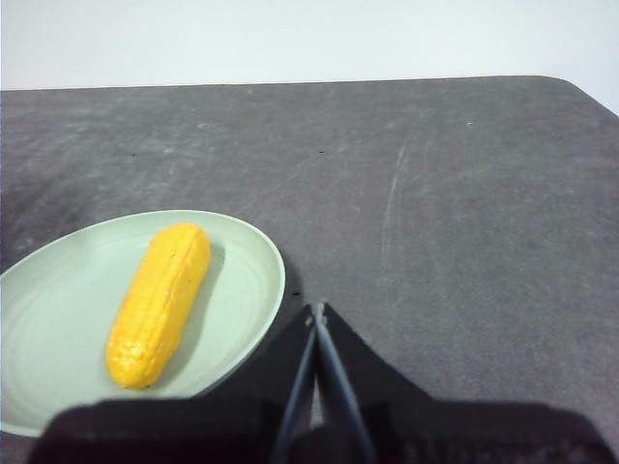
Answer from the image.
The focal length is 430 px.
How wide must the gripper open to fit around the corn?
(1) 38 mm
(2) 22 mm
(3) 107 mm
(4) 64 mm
1

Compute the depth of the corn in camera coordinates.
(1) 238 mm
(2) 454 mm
1

